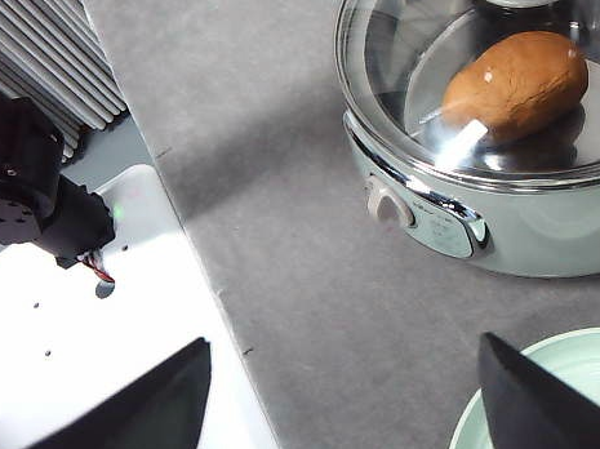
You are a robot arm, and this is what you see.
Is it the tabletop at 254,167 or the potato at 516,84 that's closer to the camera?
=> The potato, by the look of it.
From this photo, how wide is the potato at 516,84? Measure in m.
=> Somewhere near 0.084 m.
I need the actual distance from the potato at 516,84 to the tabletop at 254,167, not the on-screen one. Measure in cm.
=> Around 24.5 cm, point to point.
